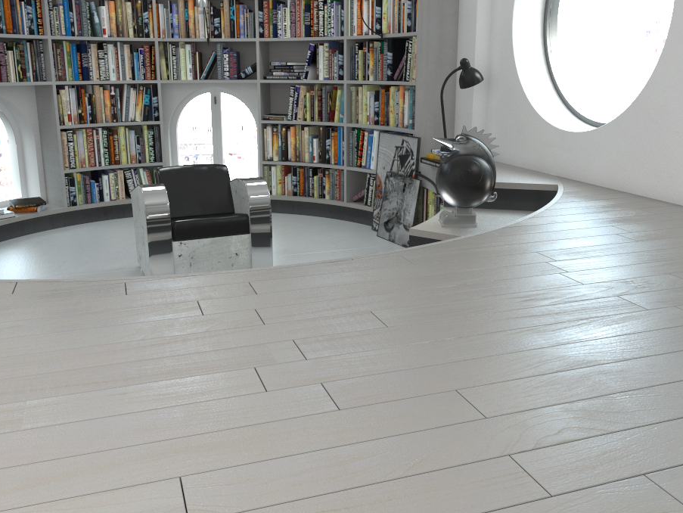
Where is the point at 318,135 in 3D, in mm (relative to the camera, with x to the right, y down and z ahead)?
(-224, -1155, 6372)

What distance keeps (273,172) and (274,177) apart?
54 mm

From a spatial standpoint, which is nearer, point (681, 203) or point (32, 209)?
point (681, 203)

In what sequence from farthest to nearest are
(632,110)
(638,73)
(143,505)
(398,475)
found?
(638,73) > (632,110) > (398,475) > (143,505)

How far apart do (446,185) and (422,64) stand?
6.07 feet

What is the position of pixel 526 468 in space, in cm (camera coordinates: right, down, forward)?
(33, 38, 122)

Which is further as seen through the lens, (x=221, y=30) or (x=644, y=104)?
(x=221, y=30)

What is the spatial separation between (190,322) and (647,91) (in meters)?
2.90

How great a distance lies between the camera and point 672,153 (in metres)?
3.50

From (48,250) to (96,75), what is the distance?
69.3 inches

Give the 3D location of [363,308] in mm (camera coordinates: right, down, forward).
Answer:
(66, 154, 2013)

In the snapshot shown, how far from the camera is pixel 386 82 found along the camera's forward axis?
5.55 m

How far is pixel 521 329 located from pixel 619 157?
7.97ft

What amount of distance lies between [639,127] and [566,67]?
1918cm

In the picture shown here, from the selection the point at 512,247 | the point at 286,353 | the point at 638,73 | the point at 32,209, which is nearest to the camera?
the point at 286,353

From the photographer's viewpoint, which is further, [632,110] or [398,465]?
[632,110]

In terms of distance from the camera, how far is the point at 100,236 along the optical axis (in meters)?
5.70

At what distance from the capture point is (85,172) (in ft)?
20.9

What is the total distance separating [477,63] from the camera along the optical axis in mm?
5007

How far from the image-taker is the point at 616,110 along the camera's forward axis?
2144 centimetres

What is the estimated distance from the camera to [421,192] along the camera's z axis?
538cm

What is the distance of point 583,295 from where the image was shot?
212 centimetres

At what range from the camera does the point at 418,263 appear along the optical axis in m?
2.46
